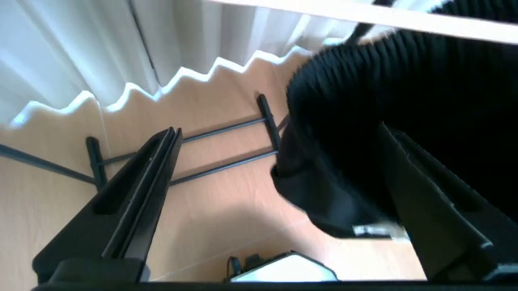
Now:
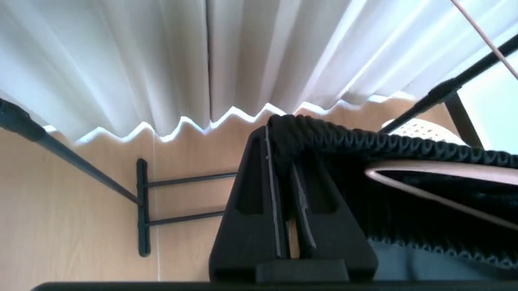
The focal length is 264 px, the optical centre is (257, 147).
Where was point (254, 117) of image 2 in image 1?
[207, 75]
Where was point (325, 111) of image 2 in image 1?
[281, 58]
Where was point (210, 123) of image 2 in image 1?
[160, 88]
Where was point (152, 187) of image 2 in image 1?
[108, 165]
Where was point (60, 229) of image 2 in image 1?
[12, 222]
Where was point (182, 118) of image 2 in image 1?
[128, 85]
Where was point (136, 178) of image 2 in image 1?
[88, 156]
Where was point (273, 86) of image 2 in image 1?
[218, 38]
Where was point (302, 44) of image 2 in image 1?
out of view
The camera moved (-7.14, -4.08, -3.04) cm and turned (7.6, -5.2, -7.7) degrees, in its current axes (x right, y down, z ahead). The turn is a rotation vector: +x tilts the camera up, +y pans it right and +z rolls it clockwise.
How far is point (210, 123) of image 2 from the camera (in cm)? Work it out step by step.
Same point in image 1: (160, 88)
Lens distortion: small
Corrected for the turn = (160, 88) rotated by (-7.6, 5.2, 7.7) degrees = (194, 115)
Disparity in x = 194 - 210 = -16 px
Pixels from centre = 194 - 257 = -63 px
Depth = (focal length · move right - pixels from centre · move ahead) / disparity = (264 · (-7.14) - (-63) · (-3.04)) / (-16) = (-1884.96 - 191.52) / (-16) = -2076.48 / (-16) = 129.8 cm
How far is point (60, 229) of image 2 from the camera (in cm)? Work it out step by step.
Same point in image 1: (12, 222)
Lens distortion: small
Corrected for the turn = (12, 222) rotated by (-7.6, 5.2, 7.7) degrees = (36, 223)
Disparity in x = 36 - 60 = -24 px
Pixels from centre = 36 - 257 = -221 px
Depth = (focal length · move right - pixels from centre · move ahead) / disparity = (264 · (-7.14) - (-221) · (-3.04)) / (-24) = (-1884.96 - 671.84) / (-24) = -2556.8 / (-24) = 106.5 cm
